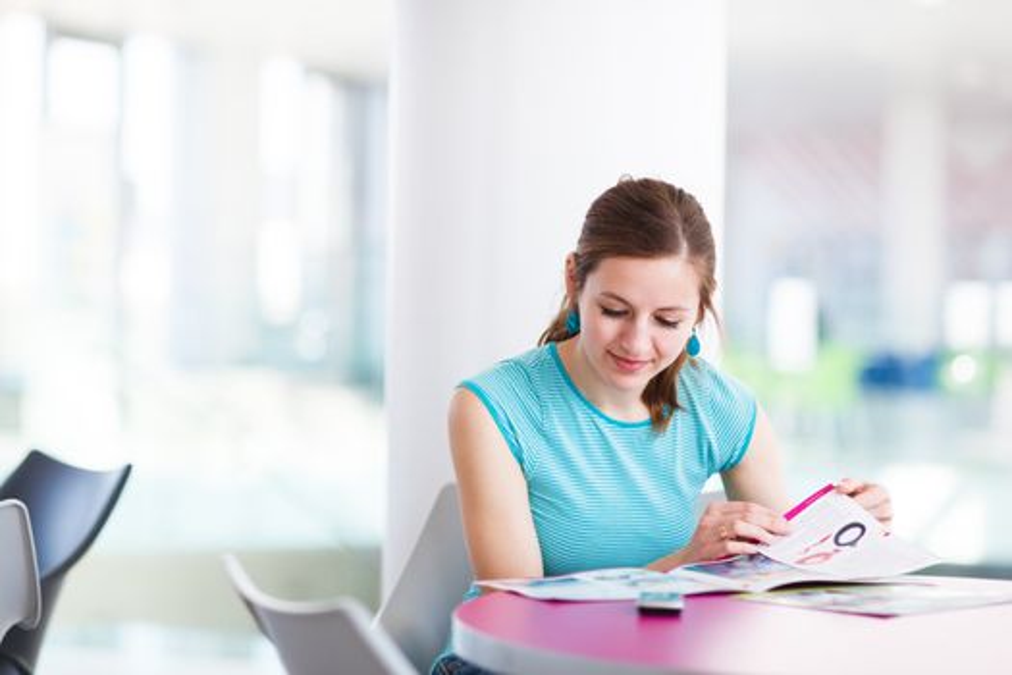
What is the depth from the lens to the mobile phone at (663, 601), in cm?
200.6
